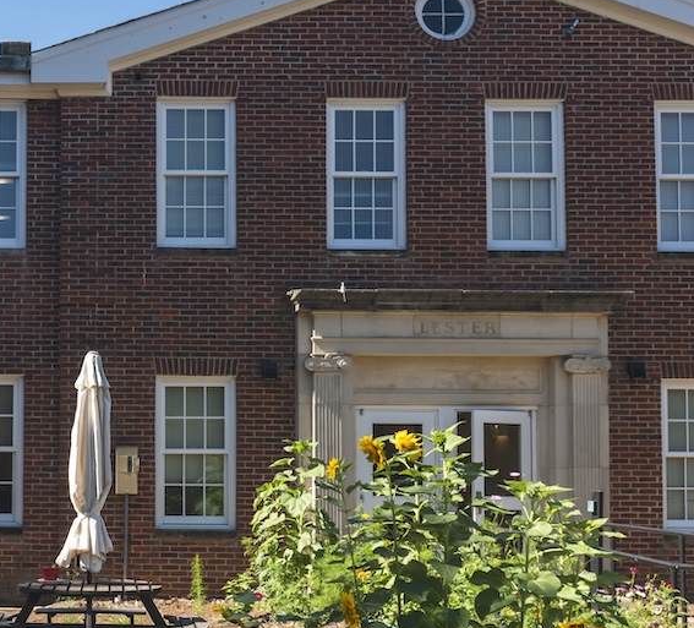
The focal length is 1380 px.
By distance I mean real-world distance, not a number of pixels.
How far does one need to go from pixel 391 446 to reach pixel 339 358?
1.36m

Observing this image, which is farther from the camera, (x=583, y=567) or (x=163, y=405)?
(x=163, y=405)

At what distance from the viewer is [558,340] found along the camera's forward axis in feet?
54.3

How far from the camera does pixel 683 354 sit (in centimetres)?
1694

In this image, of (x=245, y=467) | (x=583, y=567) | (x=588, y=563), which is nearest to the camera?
(x=583, y=567)

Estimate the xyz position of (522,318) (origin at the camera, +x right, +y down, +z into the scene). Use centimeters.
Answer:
(209, 6, 1651)

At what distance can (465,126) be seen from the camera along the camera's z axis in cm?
1699

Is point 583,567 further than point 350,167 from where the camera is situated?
No

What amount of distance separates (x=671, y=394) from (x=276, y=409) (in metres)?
4.88

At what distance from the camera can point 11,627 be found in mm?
10928

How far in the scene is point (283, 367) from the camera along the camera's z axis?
1655 cm

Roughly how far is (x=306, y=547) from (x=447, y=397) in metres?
5.65

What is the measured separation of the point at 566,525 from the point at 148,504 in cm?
973

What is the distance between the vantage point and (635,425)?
1677cm

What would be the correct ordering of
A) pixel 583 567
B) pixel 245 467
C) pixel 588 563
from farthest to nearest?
1. pixel 245 467
2. pixel 588 563
3. pixel 583 567

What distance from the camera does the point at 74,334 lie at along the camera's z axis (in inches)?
649

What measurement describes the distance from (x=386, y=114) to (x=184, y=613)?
6.48 metres

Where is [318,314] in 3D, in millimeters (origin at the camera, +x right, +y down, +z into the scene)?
(-334, 0, 16342)

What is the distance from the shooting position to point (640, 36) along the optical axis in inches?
678

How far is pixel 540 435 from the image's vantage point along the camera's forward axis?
16.8m

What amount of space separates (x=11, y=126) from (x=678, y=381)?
346 inches

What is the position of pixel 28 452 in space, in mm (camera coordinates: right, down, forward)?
(-3820, 1660, 16508)
